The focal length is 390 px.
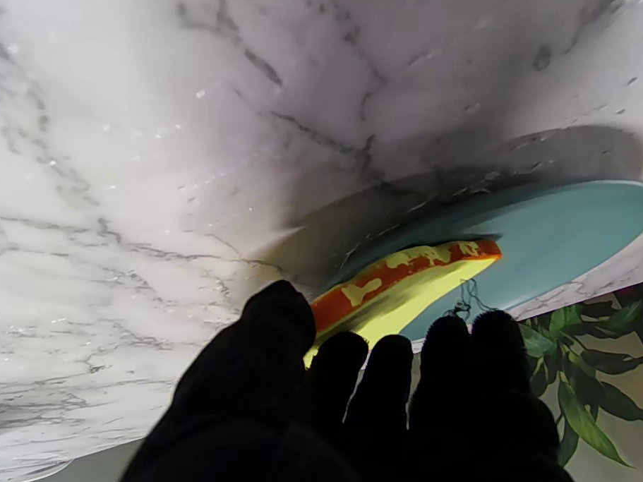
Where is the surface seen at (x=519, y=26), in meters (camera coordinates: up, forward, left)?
(0.049, 0.088, -0.046)

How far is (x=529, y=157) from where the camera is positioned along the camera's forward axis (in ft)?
0.450

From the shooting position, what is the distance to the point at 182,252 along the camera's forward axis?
0.136m

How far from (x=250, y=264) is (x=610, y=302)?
2.341 feet

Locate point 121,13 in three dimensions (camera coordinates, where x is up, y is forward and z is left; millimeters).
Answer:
(38, 67, 33)

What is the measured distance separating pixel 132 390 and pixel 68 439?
156 mm

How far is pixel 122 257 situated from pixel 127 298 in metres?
0.032

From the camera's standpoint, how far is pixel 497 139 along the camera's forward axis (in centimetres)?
12.3

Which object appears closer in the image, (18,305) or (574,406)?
(18,305)

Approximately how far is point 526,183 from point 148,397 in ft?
0.986

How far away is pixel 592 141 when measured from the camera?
0.455 ft

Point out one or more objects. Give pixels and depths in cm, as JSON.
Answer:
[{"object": "teal plate", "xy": [569, 227], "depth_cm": 17.0}]

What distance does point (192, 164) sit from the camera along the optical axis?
101 millimetres

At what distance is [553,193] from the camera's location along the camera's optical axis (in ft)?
0.424

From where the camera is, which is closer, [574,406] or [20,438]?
[20,438]

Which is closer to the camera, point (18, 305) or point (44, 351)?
point (18, 305)

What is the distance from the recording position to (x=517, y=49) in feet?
0.307

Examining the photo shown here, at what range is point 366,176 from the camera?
0.124 m
